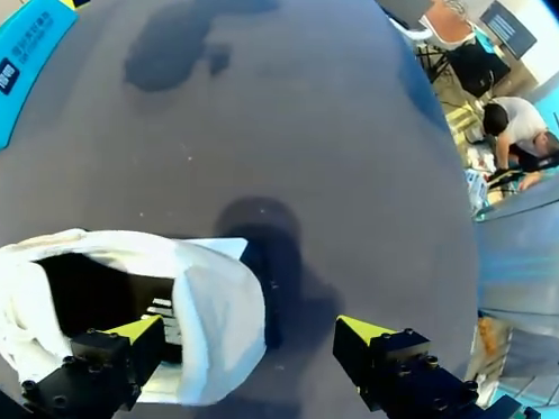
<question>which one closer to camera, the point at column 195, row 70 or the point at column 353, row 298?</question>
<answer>point at column 353, row 298</answer>
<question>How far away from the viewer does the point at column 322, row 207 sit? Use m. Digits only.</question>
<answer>0.196</answer>
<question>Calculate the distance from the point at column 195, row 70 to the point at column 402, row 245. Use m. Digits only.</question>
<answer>0.275</answer>
